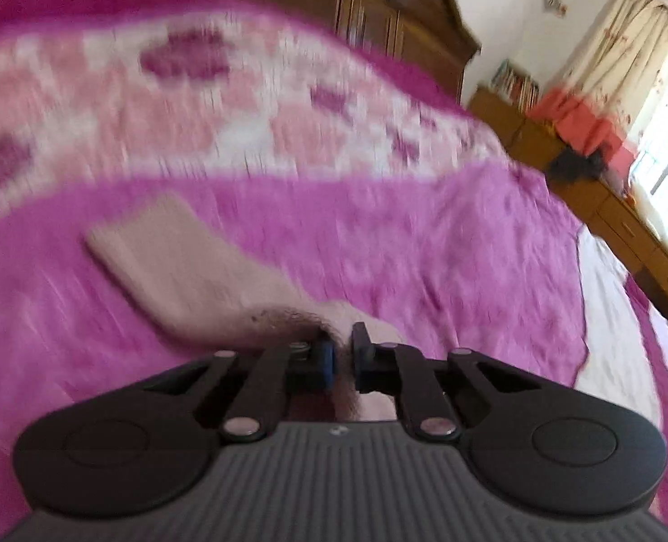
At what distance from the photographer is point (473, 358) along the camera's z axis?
9.0 cm

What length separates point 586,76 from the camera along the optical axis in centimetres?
155.8

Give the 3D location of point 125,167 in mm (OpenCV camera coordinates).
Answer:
(-161, -77, 213)

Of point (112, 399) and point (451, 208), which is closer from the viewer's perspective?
point (112, 399)

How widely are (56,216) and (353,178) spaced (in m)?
0.32

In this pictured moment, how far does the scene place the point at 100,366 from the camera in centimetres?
12.8

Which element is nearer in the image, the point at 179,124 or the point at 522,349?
the point at 179,124

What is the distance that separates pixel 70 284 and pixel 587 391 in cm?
53.0

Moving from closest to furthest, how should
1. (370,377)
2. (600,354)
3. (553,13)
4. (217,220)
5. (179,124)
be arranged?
1. (370,377)
2. (217,220)
3. (179,124)
4. (600,354)
5. (553,13)

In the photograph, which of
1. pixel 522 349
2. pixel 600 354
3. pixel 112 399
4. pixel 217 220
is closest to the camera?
pixel 112 399

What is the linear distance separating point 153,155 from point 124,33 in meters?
0.20

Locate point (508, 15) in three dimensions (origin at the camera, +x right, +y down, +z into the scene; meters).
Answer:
(1.111, -1.606, 1.448)

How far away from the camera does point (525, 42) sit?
1825 mm

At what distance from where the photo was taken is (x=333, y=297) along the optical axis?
250mm

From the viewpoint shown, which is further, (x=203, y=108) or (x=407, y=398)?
(x=203, y=108)

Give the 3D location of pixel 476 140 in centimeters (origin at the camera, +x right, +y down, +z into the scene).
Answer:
(45.9, -41.5, 95.0)

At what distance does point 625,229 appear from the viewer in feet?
5.14

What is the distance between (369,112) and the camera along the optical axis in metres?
0.51

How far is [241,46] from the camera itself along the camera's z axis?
333 mm

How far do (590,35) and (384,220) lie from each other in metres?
2.73

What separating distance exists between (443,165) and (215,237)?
539mm

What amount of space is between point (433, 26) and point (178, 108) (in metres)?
1.31

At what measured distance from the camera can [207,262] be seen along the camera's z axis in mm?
195
